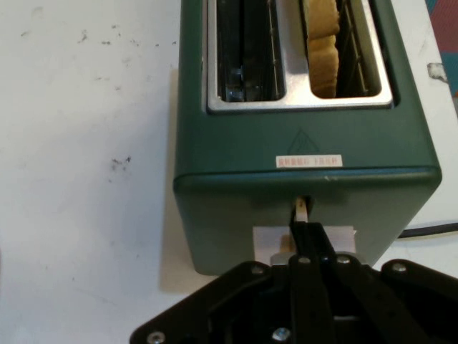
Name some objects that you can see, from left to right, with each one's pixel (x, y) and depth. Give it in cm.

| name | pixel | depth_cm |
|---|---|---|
| green toaster | [254, 138] | 21.0 |
| bread slice | [321, 16] | 21.4 |
| bread slice | [323, 60] | 23.0 |

